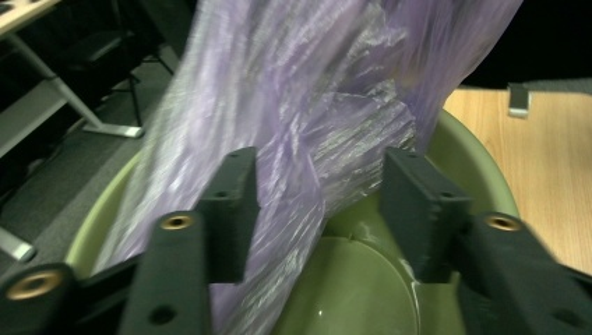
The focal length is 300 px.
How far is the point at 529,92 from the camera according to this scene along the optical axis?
41.1 cm

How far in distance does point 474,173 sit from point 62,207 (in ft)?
6.14

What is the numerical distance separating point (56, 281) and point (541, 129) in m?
0.47

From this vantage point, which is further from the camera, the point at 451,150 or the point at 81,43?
the point at 81,43

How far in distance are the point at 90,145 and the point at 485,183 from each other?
6.974 feet

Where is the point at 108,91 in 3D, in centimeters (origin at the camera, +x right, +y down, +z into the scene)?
(-127.7, -52.0, 204.5)

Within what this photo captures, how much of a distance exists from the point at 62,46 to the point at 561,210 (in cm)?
235.3

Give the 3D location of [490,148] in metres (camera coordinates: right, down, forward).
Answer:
(0.239, -0.024, 0.370)

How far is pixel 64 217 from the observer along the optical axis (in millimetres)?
1462

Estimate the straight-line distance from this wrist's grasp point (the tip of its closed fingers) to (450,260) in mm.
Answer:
49

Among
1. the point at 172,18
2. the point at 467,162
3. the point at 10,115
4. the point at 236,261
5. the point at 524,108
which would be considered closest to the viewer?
the point at 236,261

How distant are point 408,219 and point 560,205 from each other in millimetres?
327

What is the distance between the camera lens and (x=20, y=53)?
150.2cm

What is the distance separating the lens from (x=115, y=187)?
187 mm

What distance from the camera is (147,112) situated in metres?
1.87

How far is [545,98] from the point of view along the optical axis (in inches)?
15.73

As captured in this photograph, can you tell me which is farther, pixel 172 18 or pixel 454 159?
pixel 172 18

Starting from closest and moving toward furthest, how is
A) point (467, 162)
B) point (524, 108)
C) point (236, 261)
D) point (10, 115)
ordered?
point (236, 261) → point (467, 162) → point (524, 108) → point (10, 115)

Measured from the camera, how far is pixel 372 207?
0.34m

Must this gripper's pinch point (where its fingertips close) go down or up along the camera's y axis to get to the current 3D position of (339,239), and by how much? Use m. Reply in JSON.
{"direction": "down", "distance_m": 0.073}

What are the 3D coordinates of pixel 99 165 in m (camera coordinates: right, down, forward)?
(-1.083, -0.013, 1.661)

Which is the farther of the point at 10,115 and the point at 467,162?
the point at 10,115

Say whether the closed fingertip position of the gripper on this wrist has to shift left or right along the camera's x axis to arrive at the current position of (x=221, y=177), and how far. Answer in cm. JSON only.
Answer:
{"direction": "left", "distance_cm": 3.1}

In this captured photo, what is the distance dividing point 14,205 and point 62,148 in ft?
1.35

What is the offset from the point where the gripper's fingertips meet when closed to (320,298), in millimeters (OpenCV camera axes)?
(15, 125, 194)

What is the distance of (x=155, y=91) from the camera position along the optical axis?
6.588 feet

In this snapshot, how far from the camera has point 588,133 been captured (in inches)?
13.83
